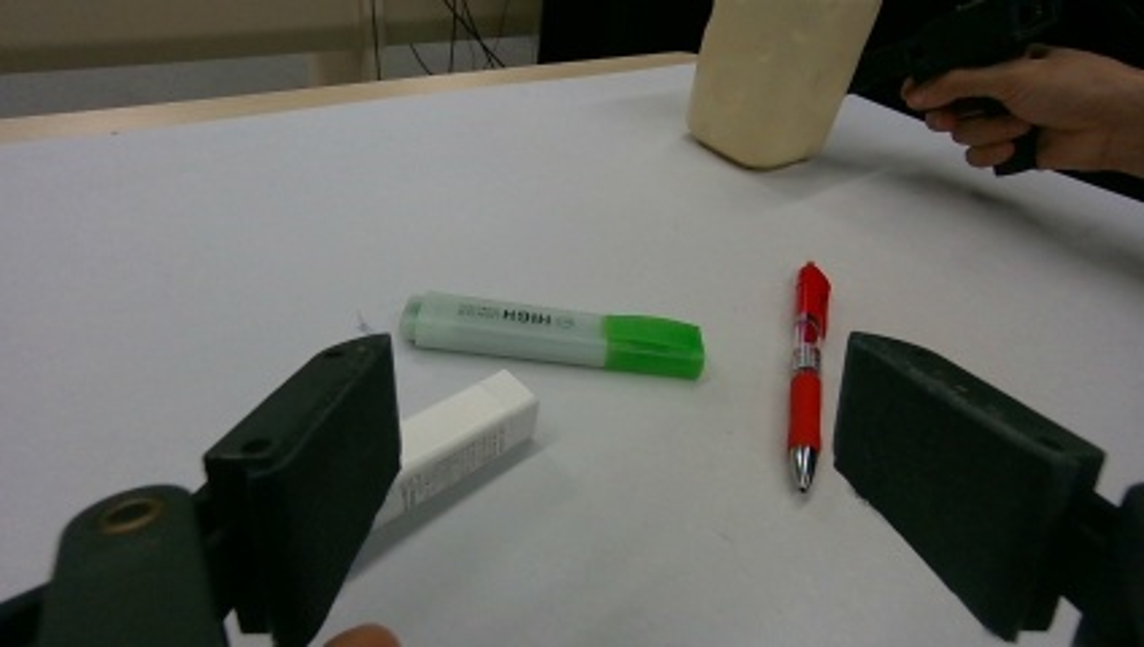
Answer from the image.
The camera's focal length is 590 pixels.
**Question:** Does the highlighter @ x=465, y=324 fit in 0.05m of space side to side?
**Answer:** Yes.

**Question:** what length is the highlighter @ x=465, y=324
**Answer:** 0.119m.

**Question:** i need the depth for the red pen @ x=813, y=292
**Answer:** 0.281m.

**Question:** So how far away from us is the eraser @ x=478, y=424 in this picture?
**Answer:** 0.185m.

